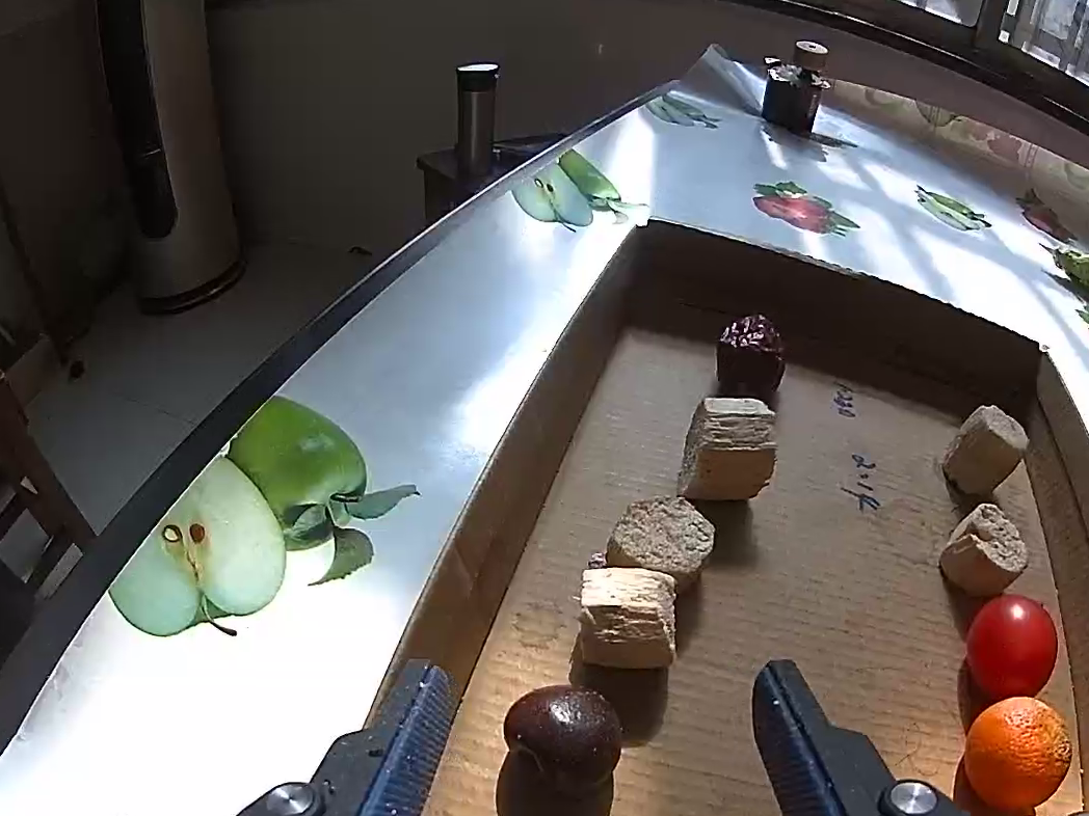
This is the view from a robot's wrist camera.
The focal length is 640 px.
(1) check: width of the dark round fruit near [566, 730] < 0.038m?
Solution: Yes
